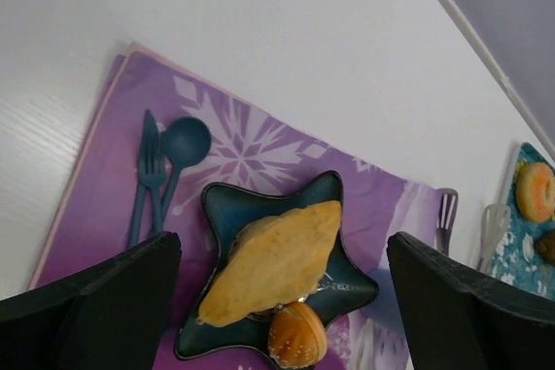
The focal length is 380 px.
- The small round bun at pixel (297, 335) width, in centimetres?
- 5.0 cm
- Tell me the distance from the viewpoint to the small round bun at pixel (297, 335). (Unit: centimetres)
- 31.6 cm
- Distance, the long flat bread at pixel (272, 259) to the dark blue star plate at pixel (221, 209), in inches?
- 2.5 in
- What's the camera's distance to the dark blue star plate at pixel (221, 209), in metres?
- 0.330 m
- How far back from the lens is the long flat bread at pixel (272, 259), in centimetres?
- 33.1 cm
